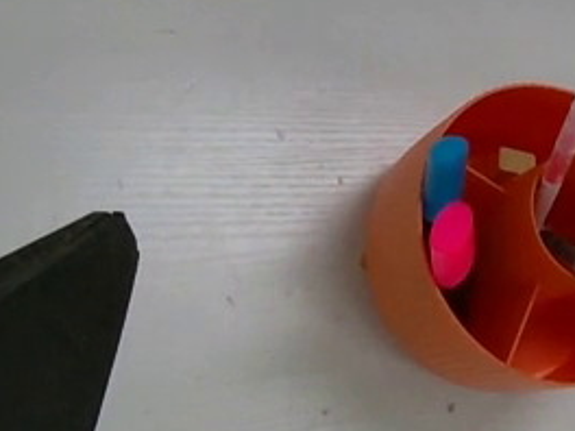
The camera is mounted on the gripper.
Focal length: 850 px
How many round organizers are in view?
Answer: Just one
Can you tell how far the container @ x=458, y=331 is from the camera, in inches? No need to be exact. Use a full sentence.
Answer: From the viewpoint of this photo, the container @ x=458, y=331 is 15 inches away.
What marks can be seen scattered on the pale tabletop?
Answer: Small dark specks
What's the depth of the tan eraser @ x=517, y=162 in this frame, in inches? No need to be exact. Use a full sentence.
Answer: The camera sees the tan eraser @ x=517, y=162 at a depth of 16 inches.
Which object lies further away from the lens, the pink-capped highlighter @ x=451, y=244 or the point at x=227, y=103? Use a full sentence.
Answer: Of the two, the pink-capped highlighter @ x=451, y=244 and the point at x=227, y=103, the farther is the point at x=227, y=103.
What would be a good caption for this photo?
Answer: A round desk organizer holding a few items sits on a pale surface.
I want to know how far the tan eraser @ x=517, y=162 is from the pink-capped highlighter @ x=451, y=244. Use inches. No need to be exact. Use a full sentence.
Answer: As the crow flies, the tan eraser @ x=517, y=162 to the pink-capped highlighter @ x=451, y=244 is 3 inches.
